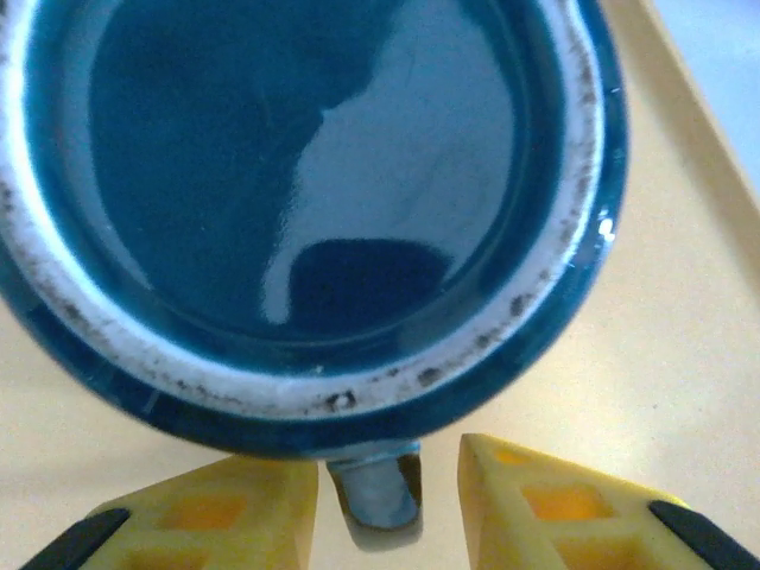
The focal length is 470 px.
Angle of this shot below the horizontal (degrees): 86°
